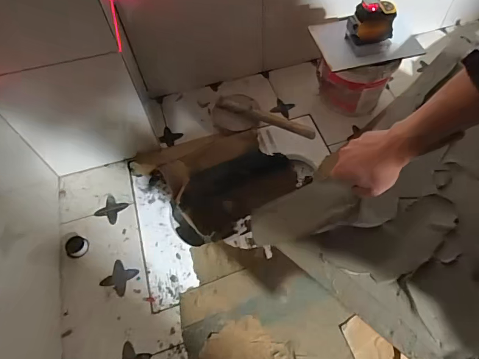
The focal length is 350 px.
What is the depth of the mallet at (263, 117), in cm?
111.4
